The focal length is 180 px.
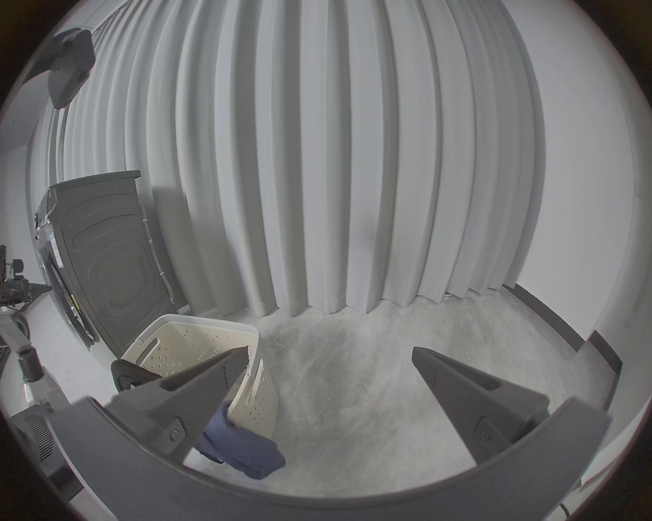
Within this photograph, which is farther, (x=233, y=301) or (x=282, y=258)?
(x=233, y=301)

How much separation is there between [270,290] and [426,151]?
0.997 m

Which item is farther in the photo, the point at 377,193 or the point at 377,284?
the point at 377,284

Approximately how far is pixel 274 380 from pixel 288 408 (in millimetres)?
133

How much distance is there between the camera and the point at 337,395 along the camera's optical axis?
54.3 centimetres

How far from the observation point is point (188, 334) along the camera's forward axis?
1.464ft

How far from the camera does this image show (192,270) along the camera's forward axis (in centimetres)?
82.6

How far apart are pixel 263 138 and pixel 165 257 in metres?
0.759

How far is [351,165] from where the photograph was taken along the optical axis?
0.692 meters

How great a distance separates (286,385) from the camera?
1.897 feet

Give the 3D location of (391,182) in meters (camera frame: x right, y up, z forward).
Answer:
(0.283, 0.340, 0.705)

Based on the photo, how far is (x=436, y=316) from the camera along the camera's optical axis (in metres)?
0.883

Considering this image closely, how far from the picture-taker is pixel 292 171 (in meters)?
0.670

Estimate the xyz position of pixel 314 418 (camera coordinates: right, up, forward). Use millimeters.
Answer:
(-40, -524, 465)

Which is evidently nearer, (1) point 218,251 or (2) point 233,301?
(1) point 218,251

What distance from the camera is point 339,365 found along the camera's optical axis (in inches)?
26.08

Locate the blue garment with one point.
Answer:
(241, 447)

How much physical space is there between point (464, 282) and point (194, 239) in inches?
61.00

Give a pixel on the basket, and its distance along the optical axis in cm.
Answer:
(184, 339), 45.6 cm
